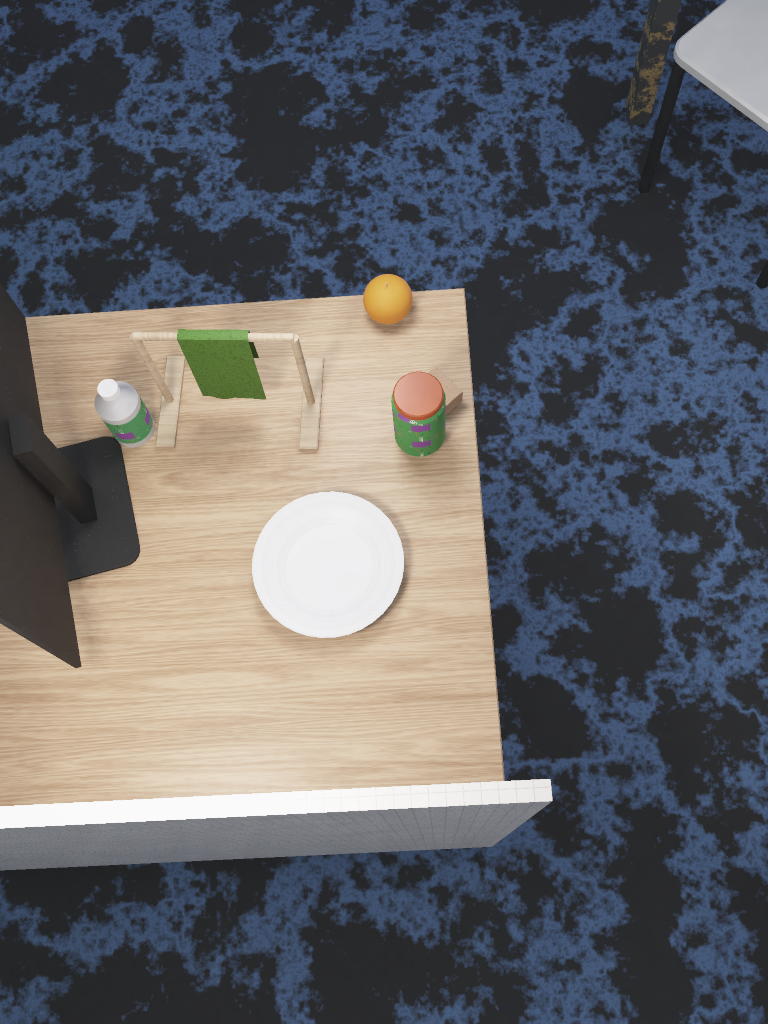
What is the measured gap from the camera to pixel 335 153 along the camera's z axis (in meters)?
2.67

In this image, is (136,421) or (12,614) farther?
(136,421)

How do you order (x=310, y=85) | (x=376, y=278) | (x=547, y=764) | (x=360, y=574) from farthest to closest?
(x=310, y=85) → (x=547, y=764) → (x=376, y=278) → (x=360, y=574)

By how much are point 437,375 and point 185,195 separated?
133.3 cm

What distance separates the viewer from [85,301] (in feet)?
8.39

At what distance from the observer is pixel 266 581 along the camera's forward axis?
5.024ft

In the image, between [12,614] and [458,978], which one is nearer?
[12,614]

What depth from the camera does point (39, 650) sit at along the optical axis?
5.022 ft

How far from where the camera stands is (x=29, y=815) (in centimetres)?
97.2

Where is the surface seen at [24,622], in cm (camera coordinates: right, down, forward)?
(-42.0, 12.9, 120.9)

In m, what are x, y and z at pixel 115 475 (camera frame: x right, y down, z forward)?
(-0.418, -0.057, 1.610)

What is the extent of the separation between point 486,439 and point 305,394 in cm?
85.3

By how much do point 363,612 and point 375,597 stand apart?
1.13 inches

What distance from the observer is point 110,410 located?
1.53m

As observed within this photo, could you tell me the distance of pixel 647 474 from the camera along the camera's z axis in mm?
2326

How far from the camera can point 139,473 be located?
5.314ft

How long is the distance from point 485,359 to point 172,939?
1.43 metres
